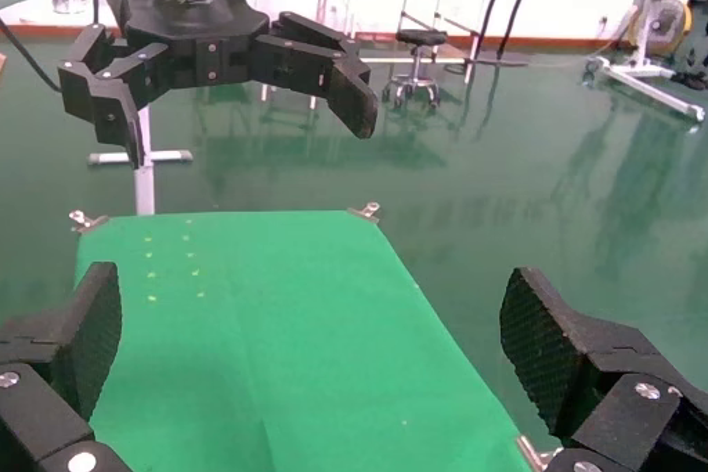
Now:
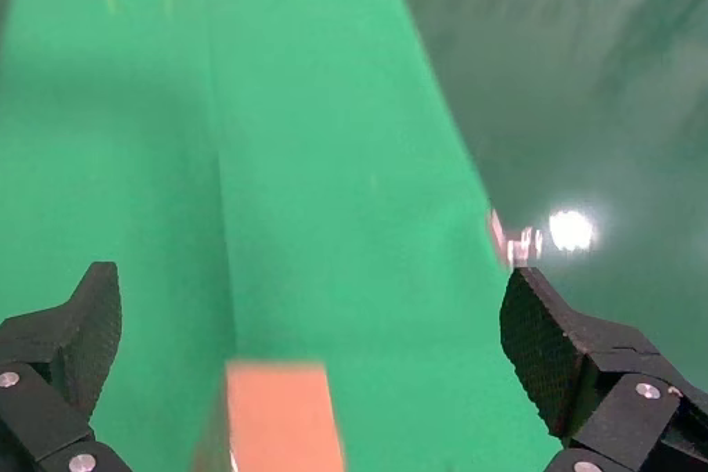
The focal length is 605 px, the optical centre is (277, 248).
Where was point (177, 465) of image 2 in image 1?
out of view
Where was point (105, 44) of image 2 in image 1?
[154, 334]
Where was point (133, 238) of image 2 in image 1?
out of view
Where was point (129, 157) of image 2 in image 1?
[186, 433]
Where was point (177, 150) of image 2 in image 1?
[228, 419]
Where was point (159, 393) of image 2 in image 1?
out of view
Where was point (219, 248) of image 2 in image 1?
out of view
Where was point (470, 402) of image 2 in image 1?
out of view
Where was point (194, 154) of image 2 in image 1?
[243, 421]
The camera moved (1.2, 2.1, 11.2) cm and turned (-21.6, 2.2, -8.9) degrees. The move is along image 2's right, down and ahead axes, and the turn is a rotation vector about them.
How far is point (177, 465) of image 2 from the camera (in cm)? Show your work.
Match in image 1: out of view, so can't triangulate
Depth ≈ 52.2 cm
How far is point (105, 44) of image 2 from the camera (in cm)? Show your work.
Match in image 1: (154, 334)
Lens distortion: small
Corrected for the turn = (154, 334) rotated by (21.6, -2.2, 8.9) degrees = (132, 80)
Shift in y = 80 − 44 = 36 px
Pixels from centre = 80 − 248 = -168 px
Depth = (focal length × move down − pixels from centre × move ahead) / shift = (605 × 2.1 − (-168) × 11.2) / 36 = (1270.5 − (-1881.6)) / 36 = 3152.1 / 36 = 87.6 cm
